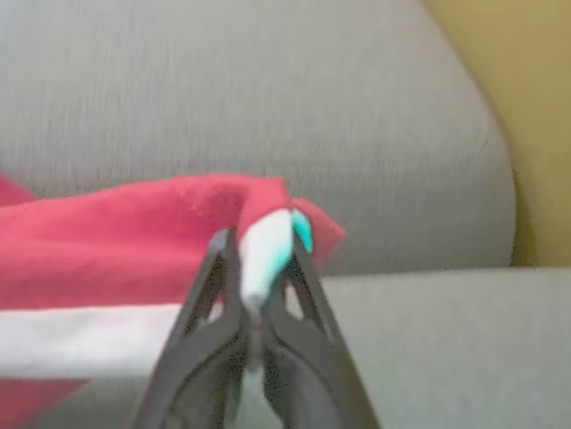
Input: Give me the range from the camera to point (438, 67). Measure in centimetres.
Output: 45.2 centimetres.
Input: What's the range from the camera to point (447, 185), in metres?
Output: That's 0.393 metres.
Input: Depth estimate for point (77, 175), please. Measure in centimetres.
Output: Roughly 34.7 centimetres.
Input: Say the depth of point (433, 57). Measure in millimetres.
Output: Approximately 462 millimetres.
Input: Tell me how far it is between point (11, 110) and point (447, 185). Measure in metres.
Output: It's about 0.282 metres.
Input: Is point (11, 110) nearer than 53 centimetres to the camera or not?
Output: yep
